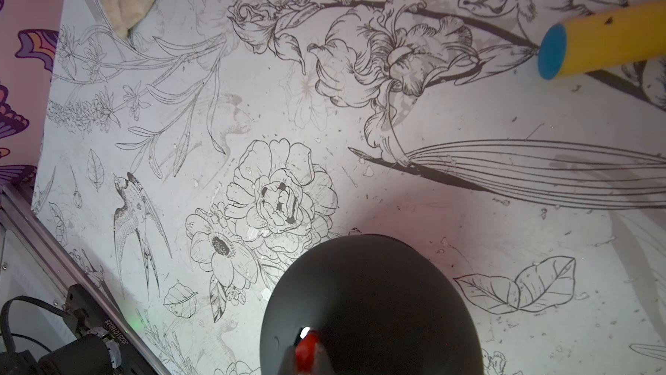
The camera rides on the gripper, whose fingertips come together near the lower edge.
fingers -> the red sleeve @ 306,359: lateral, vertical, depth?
1 mm right, then 5 mm up, then 3 mm back
